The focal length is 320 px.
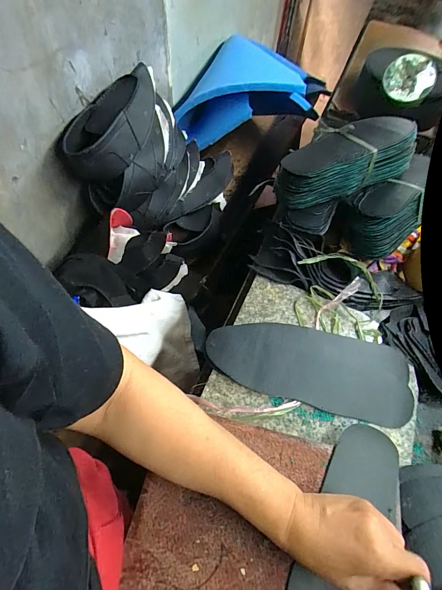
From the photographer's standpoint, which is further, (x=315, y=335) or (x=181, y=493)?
(x=315, y=335)

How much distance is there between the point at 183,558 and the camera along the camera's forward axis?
316mm

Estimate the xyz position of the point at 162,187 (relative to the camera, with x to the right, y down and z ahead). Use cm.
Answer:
(-14.7, -26.7, 79.7)

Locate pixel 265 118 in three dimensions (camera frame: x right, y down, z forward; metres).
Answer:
(0.168, -0.665, 1.204)

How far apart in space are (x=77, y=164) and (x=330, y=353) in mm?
584

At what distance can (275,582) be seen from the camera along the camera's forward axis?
31.3 cm

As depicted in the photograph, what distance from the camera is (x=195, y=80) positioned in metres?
1.038

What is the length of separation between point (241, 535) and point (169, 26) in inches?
44.08

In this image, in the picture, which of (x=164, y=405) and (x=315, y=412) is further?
(x=315, y=412)

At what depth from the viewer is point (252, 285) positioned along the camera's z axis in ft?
1.699

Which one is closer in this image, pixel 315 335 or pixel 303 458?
pixel 303 458

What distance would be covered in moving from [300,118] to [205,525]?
1297 millimetres

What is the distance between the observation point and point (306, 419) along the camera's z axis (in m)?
0.415

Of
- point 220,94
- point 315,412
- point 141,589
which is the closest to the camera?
point 141,589

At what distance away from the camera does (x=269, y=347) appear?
0.453 meters

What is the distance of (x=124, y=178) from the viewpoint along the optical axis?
26.83 inches

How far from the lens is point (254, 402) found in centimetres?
42.2

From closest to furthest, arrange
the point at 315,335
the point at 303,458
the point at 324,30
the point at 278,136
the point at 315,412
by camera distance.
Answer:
the point at 303,458 < the point at 315,412 < the point at 315,335 < the point at 278,136 < the point at 324,30

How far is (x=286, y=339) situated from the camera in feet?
1.522

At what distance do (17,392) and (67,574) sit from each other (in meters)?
0.160

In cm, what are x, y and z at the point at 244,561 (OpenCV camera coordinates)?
(2.3, 26.5, 31.9)

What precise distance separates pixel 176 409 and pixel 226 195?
83.7 centimetres

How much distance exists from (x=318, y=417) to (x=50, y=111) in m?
0.734
